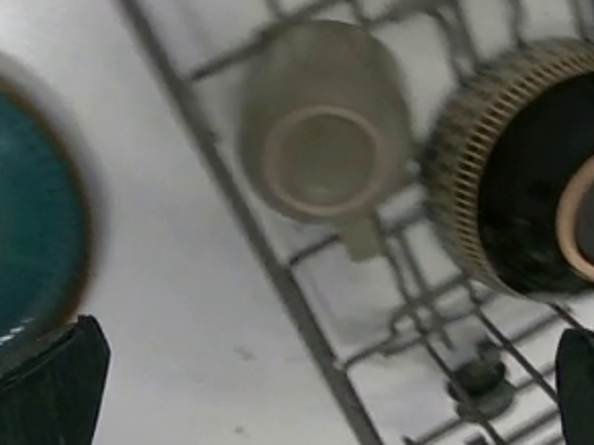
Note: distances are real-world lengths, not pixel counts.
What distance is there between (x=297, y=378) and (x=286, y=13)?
6.38 inches

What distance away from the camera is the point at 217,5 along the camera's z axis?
11.65 inches

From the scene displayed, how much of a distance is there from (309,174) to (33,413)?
159 millimetres

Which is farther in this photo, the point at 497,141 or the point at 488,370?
the point at 488,370

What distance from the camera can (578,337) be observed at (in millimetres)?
133

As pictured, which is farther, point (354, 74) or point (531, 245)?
point (531, 245)

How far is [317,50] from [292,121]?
0.108 ft

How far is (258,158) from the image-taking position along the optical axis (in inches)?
10.50

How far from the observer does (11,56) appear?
287 millimetres

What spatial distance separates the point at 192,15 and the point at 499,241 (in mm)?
142

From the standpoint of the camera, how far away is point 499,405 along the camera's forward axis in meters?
0.344

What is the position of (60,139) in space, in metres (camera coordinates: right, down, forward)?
(-0.084, -0.029, 0.294)

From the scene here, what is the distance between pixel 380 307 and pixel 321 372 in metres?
0.042

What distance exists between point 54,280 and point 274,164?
105 millimetres

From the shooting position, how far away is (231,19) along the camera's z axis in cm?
29.9

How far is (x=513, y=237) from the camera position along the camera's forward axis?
29.8 cm

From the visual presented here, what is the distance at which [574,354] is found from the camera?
13.3 centimetres

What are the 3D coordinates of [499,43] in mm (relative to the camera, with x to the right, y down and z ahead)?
(83, -73, 325)

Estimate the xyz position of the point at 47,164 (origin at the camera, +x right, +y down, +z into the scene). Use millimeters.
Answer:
(-89, -21, 295)

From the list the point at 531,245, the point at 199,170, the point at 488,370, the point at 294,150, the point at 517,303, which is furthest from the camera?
the point at 517,303

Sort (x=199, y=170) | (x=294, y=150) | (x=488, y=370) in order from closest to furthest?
(x=294, y=150) → (x=199, y=170) → (x=488, y=370)

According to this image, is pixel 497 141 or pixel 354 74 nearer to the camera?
pixel 354 74

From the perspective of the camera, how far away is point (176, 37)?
297 millimetres
